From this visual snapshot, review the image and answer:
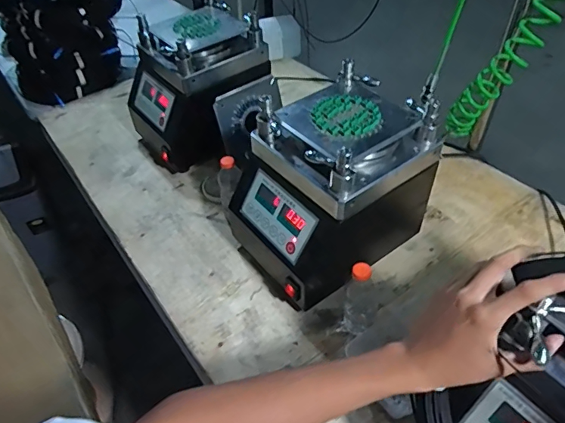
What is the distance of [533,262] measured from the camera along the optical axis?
0.44 meters

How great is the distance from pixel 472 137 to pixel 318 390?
2.587 ft

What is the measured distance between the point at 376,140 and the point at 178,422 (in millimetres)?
446

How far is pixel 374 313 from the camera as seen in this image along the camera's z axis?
2.445 ft

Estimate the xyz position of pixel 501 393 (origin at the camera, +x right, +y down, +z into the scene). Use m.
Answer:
(0.230, 0.193, 0.478)

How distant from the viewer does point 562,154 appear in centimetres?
199.3

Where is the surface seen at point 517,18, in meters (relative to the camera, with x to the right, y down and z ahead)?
(0.420, -0.346, 0.812)

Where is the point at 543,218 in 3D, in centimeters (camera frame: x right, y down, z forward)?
(50.8, 1.4, 88.7)

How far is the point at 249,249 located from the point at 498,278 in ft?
1.65

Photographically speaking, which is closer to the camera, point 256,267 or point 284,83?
point 256,267

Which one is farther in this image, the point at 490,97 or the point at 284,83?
the point at 284,83

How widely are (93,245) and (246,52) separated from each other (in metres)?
1.27

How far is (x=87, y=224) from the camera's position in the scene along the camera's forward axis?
1.80 metres

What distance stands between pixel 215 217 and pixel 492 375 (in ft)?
2.05

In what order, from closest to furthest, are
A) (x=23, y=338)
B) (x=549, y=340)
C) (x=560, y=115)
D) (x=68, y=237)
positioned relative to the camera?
(x=549, y=340)
(x=23, y=338)
(x=68, y=237)
(x=560, y=115)

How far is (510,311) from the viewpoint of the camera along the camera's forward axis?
41.1 centimetres

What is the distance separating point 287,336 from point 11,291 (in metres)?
0.71

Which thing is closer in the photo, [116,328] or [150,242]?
[150,242]

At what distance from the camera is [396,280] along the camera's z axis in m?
0.80

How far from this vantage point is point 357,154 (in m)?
0.62

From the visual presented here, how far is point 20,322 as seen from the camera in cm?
100.3

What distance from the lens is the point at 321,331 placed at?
730mm

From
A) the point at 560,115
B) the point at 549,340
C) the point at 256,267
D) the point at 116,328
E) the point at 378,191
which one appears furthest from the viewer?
the point at 560,115
